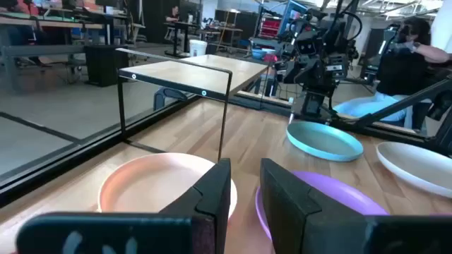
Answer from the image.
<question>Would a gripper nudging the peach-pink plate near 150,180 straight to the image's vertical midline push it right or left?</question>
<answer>right</answer>
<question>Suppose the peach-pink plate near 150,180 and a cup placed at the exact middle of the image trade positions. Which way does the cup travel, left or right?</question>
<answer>left</answer>
